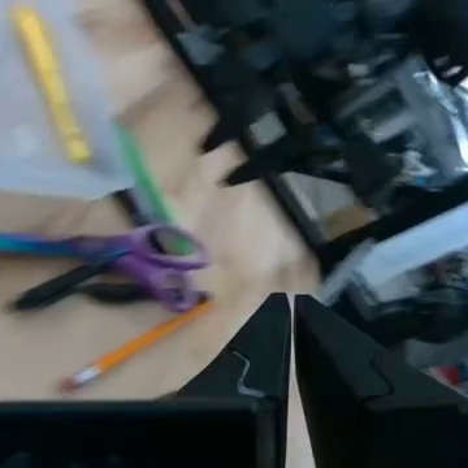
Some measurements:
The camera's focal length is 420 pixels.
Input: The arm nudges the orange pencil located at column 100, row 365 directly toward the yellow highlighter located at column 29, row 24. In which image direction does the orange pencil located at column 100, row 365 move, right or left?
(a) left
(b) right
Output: a
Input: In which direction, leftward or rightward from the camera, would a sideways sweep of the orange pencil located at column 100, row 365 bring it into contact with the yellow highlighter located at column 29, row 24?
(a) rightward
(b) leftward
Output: b
